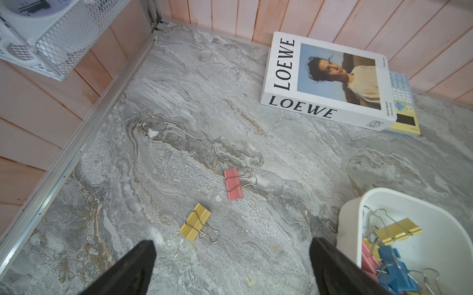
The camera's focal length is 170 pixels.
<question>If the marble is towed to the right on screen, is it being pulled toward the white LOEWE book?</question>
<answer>yes</answer>
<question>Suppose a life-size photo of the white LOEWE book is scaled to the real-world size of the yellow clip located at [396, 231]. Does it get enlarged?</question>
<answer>no</answer>
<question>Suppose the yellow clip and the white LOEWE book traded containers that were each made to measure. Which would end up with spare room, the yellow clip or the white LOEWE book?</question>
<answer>the yellow clip</answer>
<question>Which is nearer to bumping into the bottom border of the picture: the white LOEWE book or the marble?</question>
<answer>the marble</answer>
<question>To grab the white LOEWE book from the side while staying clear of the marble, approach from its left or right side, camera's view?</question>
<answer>right</answer>
